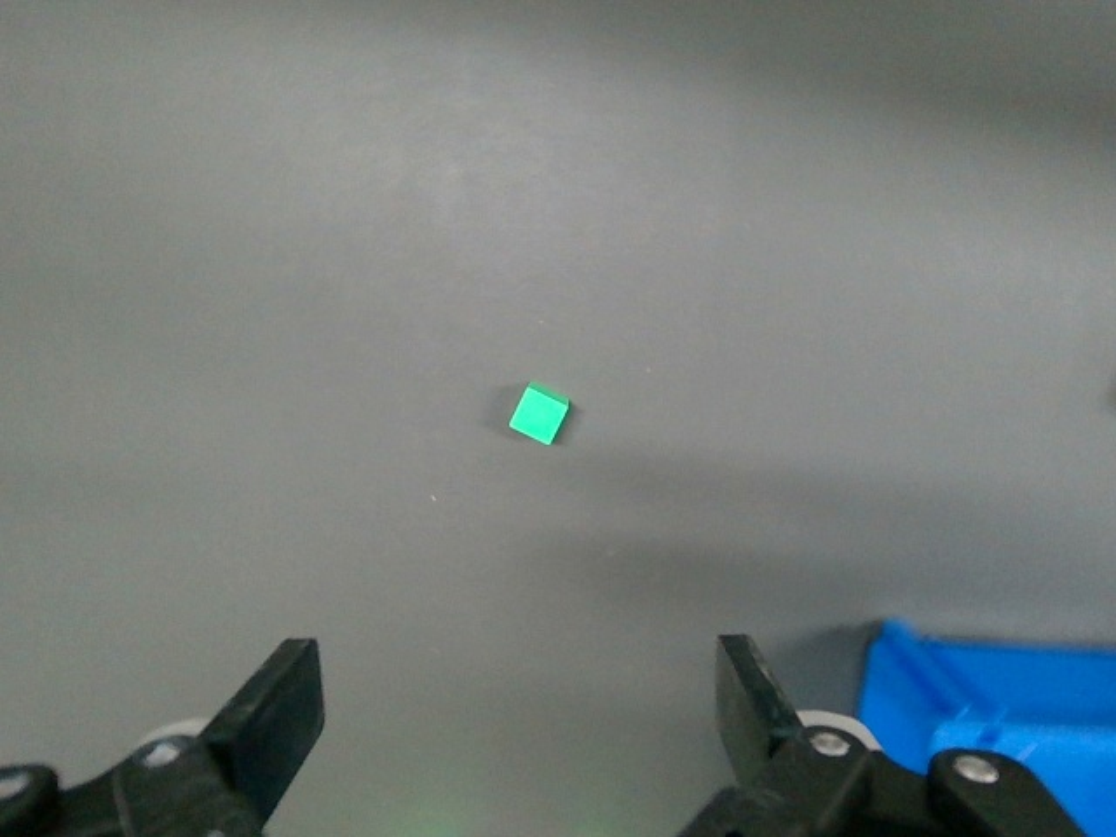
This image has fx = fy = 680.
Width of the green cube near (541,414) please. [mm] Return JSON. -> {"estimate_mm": 36}
